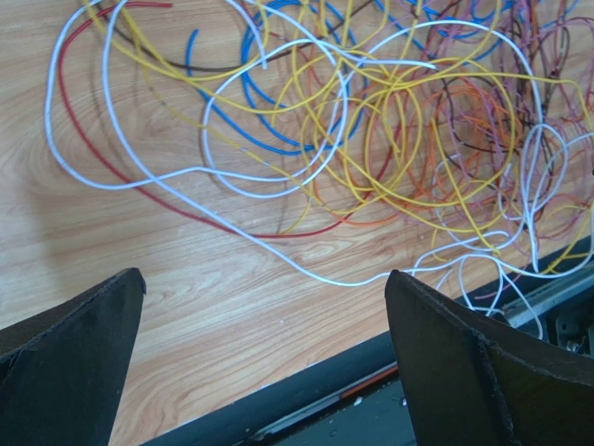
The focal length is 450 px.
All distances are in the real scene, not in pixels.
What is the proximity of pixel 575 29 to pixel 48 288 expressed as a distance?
46.8 cm

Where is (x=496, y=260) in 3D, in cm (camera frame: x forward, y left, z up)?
(37.1, -16.1, -3.0)

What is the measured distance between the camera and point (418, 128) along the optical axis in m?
0.329

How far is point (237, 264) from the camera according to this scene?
271 mm

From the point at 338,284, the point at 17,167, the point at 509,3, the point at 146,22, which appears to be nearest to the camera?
the point at 17,167

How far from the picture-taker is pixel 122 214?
0.237 metres

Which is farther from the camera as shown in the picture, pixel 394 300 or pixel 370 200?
pixel 370 200

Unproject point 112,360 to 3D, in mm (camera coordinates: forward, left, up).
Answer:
(116, 50, -37)

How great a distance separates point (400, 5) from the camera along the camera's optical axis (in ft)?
1.033

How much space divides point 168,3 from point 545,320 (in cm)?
39.7

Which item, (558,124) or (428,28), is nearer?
(428,28)

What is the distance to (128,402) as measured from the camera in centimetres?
24.6

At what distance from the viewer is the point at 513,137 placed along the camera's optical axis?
1.219ft

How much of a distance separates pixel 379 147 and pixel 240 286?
0.137 meters

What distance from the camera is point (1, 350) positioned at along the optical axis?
7.6 centimetres

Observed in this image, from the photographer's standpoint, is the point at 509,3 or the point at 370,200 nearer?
the point at 370,200

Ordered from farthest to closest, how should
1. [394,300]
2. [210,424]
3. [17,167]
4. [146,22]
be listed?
[210,424] > [146,22] > [17,167] > [394,300]

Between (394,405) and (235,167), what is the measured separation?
0.215m

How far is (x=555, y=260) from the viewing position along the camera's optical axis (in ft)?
1.365

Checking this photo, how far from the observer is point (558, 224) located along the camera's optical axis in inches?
16.36

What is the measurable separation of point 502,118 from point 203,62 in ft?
0.815

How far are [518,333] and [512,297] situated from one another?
33.1 centimetres

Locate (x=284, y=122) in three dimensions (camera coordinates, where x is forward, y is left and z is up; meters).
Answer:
(0.279, 0.009, 0.063)
